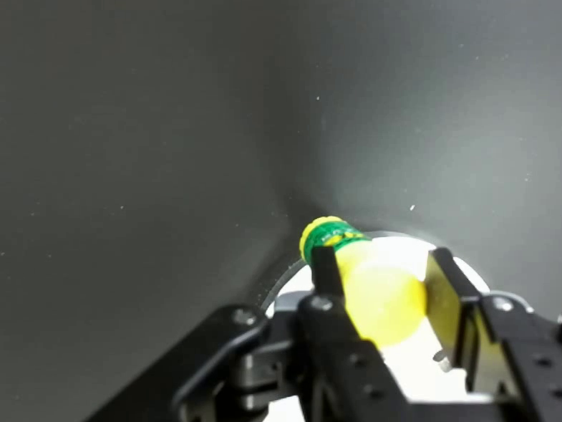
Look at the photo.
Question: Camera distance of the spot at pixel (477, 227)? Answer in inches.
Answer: 12.0 in

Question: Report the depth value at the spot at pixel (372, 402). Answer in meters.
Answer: 0.085 m

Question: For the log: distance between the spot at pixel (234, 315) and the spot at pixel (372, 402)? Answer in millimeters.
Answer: 43 mm

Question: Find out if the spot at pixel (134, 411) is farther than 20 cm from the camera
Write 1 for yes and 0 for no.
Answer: 0

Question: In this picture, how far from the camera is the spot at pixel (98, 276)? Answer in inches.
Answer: 11.5 in

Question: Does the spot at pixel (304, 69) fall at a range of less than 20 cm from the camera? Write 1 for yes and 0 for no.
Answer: 0

